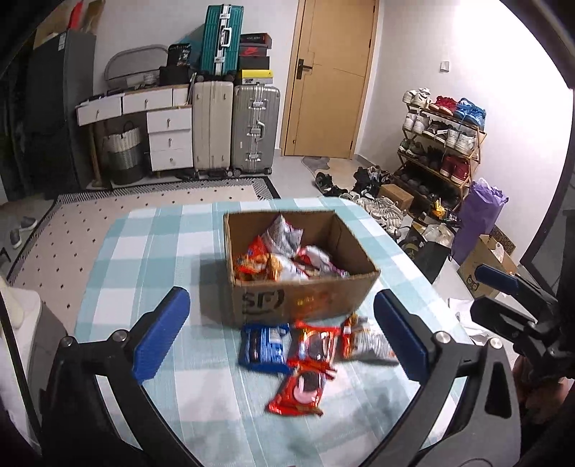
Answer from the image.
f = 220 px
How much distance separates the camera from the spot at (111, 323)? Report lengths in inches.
Around 10 in
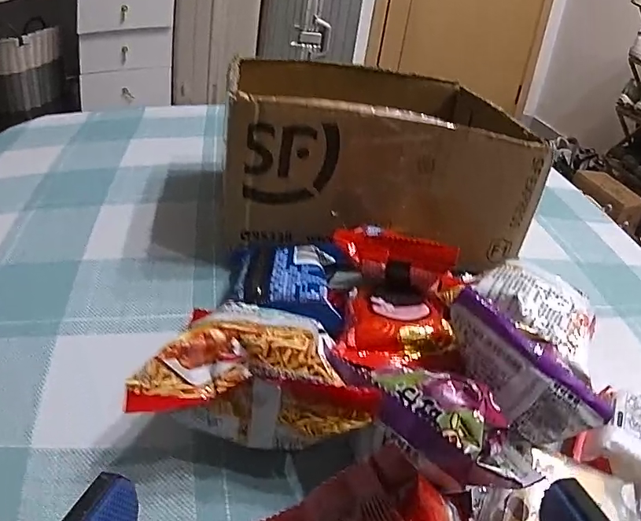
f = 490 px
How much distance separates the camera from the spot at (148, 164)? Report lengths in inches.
Around 17 in
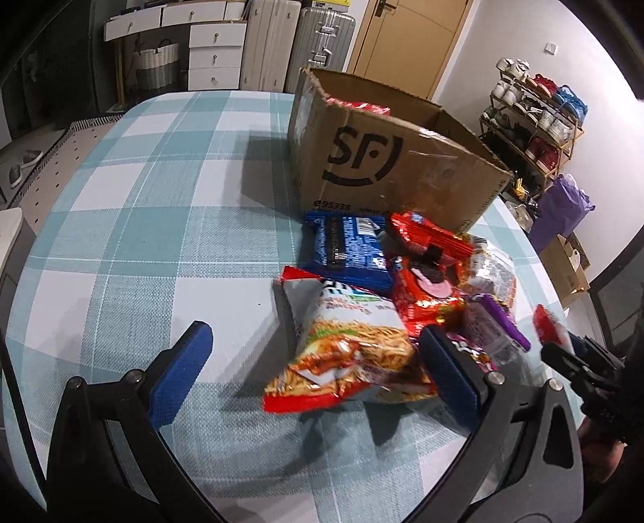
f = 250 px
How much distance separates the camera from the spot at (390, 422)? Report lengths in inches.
Around 5 in
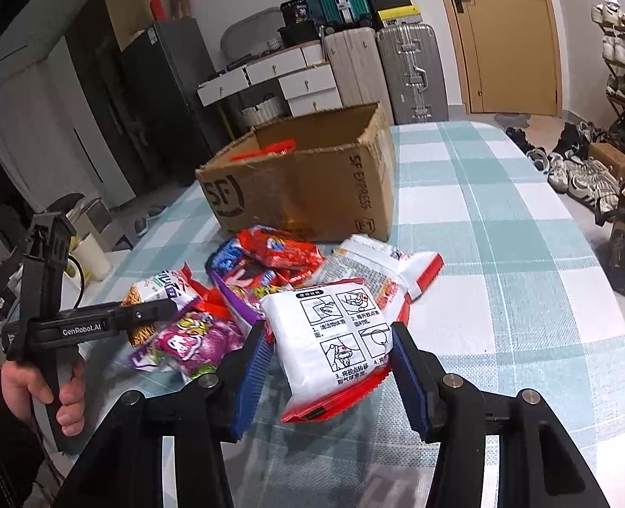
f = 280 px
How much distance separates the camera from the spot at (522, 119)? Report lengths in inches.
Around 57 in
